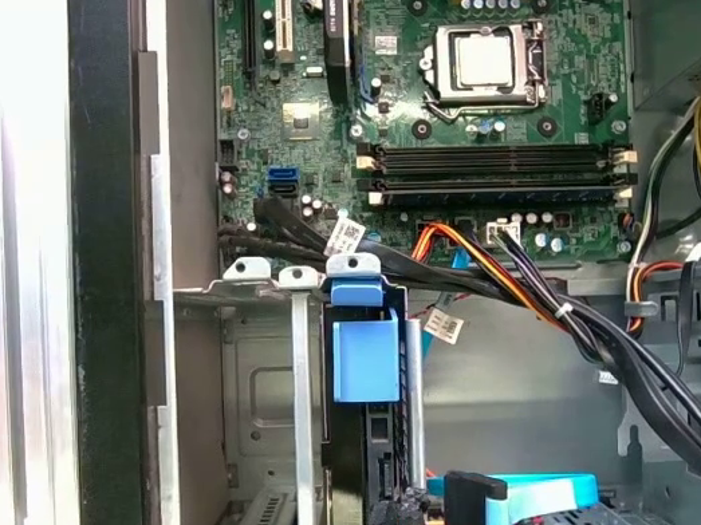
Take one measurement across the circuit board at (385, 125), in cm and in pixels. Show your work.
True size ≈ 24.2 cm
Edge pixels: (219, 125), (627, 125)
Apparent size = 627 − 219 = 408 px
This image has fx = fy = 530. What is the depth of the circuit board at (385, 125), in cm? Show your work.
Depth = focal length × true size / apparent size = 530 × 24.2 / 408 = 31.4 cm
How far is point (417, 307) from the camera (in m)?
0.28
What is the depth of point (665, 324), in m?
0.28
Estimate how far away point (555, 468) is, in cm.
33.0
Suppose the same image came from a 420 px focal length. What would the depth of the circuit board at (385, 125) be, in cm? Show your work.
Depth = focal length × true size / apparent size = 420 × 24.2 / 408 = 24.9 cm
